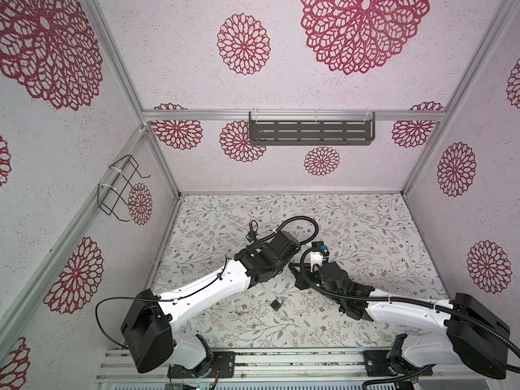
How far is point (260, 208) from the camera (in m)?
1.175
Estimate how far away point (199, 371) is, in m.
0.647
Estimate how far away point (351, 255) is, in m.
1.007
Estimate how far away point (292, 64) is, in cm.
82.2
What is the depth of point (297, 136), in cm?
95.0
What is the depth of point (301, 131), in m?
0.954
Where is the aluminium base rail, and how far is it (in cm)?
(254, 365), 76.7 cm
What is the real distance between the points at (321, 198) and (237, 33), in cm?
75.8
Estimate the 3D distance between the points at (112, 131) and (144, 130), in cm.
15.8
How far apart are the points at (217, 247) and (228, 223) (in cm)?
13.3
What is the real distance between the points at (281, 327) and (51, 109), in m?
0.886
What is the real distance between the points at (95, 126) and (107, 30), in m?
0.298
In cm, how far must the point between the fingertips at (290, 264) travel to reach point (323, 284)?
19.0
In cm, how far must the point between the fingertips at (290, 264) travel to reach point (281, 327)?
22.4
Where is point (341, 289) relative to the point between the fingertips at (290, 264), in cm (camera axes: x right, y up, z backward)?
12.3, -2.4, 19.1
